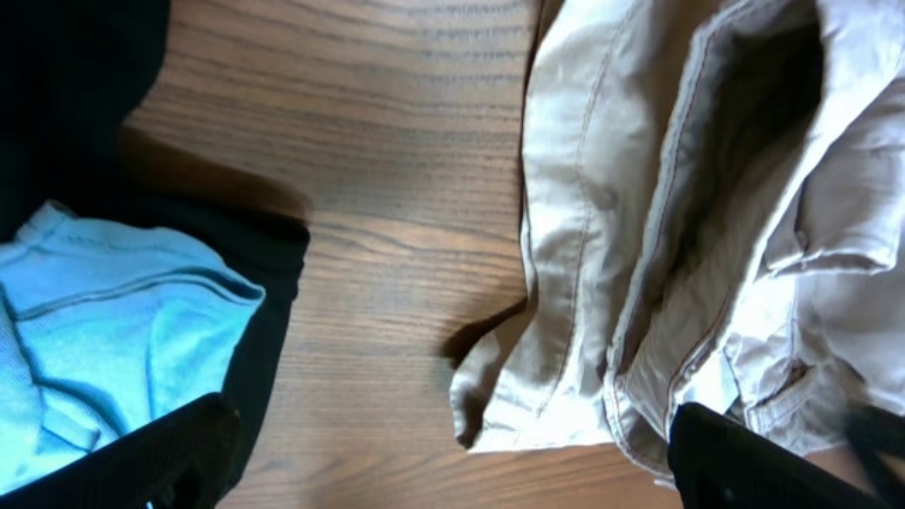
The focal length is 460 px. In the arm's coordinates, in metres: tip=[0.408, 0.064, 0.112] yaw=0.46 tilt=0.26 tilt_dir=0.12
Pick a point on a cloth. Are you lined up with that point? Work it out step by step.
Cloth: pixel (714, 163)
Where the gripper would land: (383, 192)
Offset right in the image ≈ 0.141 m
Offset up in the image ≈ 0.013 m
Image right, in the arm's axes = (cos(yaw), sin(yaw)) = (cos(0.46), sin(0.46)) = (0.896, 0.444)
Image up, in the arm's axes = (-sin(yaw), cos(yaw)) = (-0.444, 0.896)
Move = offset right × image right + offset up × image up = 0.141 × (0.896, 0.444) + 0.013 × (-0.444, 0.896) = (0.121, 0.074) m
Goal = tip + move = (0.408, 0.064) + (0.121, 0.074) = (0.529, 0.138) m
Length of the move = √(0.121² + 0.074²) = 0.142 m
Lined up (within 0.02 m)? 0.142 ≥ 0.02, so no
